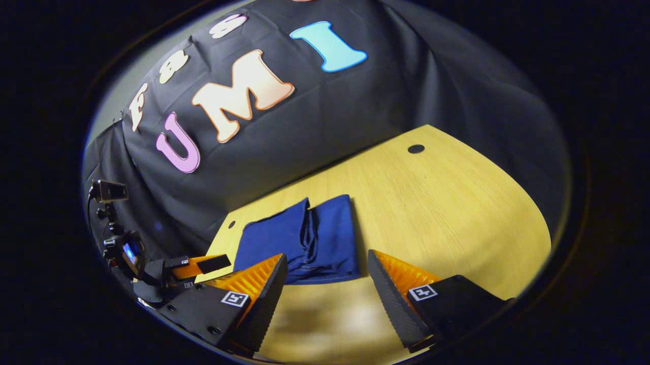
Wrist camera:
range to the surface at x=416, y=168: 39cm
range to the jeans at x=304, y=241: 34cm
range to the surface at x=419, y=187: 34cm
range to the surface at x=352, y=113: 52cm
